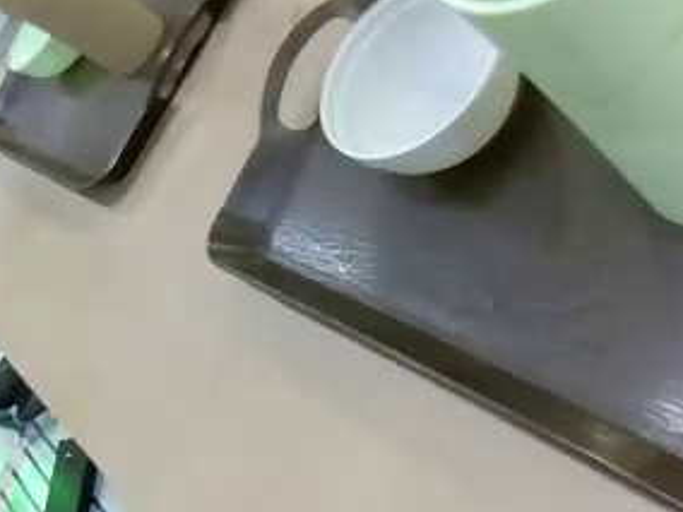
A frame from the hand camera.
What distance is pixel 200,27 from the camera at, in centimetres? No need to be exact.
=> 71 centimetres
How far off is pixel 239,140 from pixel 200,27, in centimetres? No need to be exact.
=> 15 centimetres
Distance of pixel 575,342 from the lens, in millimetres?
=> 369 millimetres
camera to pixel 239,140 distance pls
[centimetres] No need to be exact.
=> 62 centimetres
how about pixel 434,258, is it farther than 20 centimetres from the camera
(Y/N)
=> Y
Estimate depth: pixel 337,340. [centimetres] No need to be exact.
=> 47 centimetres
